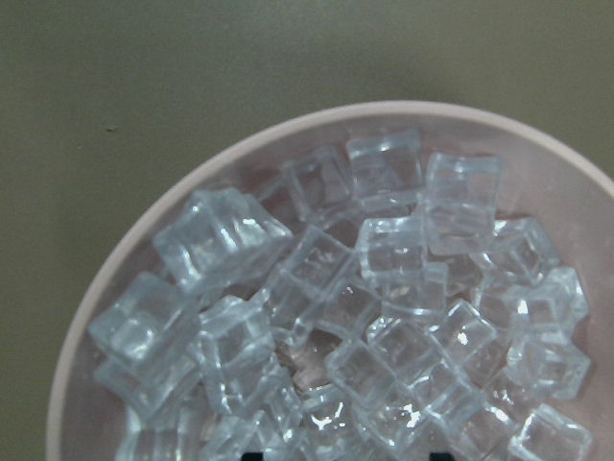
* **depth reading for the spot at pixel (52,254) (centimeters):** 21
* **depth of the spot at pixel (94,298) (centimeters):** 12
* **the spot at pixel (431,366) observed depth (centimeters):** 18
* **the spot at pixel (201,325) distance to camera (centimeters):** 15
